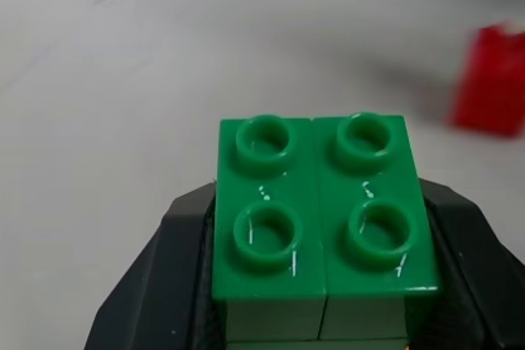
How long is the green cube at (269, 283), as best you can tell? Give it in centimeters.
3.6 cm.
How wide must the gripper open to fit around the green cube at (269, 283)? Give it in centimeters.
1.5 cm.
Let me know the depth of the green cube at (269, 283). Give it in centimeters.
6.8 cm.
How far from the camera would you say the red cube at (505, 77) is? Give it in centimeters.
20.9 cm.
